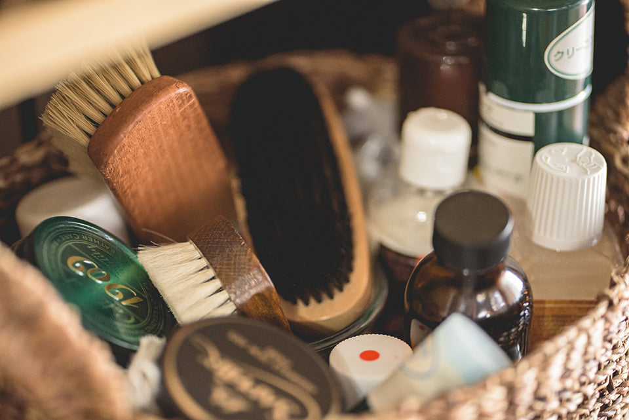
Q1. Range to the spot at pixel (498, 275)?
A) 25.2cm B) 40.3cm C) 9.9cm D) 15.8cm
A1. B

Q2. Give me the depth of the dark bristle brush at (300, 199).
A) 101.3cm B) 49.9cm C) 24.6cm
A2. B

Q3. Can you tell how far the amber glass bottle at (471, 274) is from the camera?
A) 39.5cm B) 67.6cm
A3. A

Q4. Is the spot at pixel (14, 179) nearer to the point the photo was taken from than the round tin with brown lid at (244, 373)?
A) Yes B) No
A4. B

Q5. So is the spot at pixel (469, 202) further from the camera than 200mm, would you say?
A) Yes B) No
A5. A

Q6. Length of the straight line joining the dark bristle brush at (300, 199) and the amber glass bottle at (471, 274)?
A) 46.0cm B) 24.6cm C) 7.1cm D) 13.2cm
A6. D

